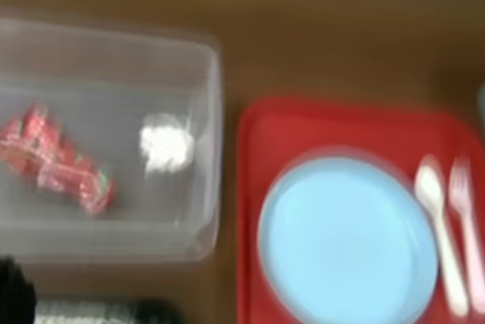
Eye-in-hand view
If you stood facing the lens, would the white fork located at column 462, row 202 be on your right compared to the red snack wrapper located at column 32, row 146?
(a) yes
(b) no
(b)
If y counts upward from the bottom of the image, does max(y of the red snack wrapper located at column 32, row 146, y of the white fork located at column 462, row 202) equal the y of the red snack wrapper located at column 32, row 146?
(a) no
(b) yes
(b)
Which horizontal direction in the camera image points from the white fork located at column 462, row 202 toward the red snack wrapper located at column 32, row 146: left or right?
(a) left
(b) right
(a)
